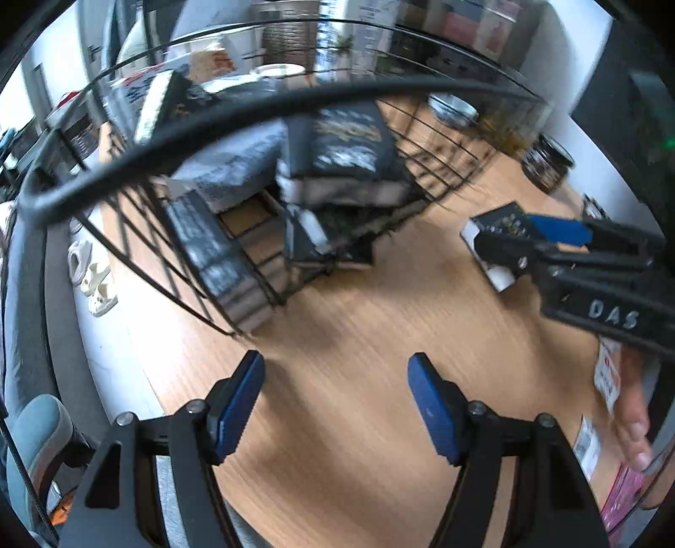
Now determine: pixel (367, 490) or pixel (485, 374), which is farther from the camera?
pixel (485, 374)
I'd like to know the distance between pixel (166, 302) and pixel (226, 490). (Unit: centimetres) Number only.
10.9
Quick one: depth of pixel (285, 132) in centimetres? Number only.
8.6
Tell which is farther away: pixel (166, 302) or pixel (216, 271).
pixel (166, 302)
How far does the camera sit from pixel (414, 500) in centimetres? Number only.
9.4
